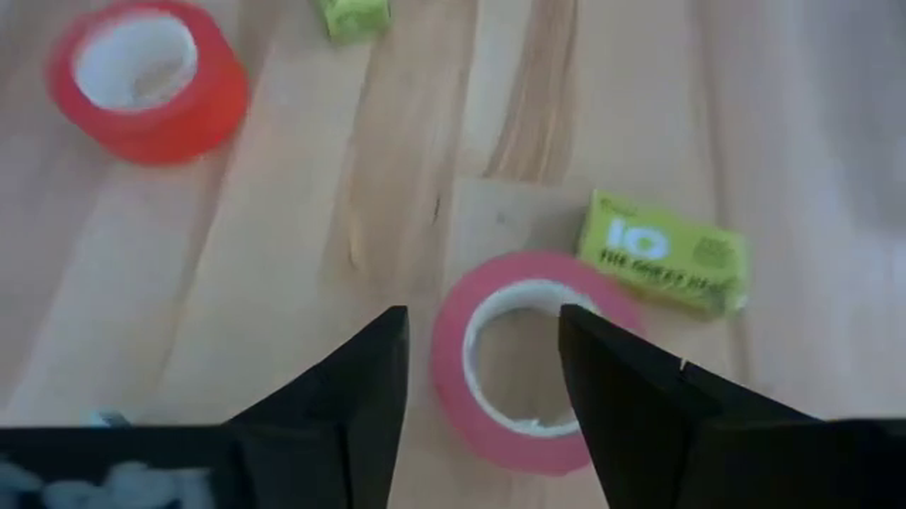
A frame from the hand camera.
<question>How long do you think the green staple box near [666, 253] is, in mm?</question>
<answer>About 53 millimetres.</answer>
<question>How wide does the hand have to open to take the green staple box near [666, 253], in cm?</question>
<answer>About 2.9 centimetres.</answer>
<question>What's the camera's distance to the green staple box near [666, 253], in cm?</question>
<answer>About 14.8 centimetres.</answer>
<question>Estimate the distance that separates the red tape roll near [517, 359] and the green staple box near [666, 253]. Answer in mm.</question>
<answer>About 59 millimetres.</answer>
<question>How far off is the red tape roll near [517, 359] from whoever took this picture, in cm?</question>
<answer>About 15.0 centimetres.</answer>
